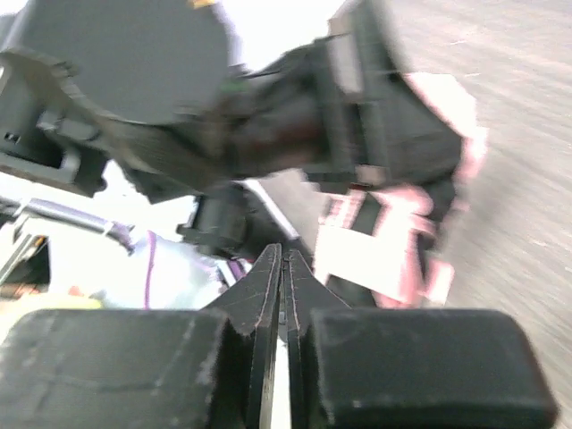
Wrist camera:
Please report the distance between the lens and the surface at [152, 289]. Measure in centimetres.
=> 62.4
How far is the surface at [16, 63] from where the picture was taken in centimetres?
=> 10.6
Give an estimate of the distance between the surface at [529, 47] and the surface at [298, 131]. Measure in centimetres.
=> 34.2
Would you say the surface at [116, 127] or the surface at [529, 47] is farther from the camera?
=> surface at [529, 47]
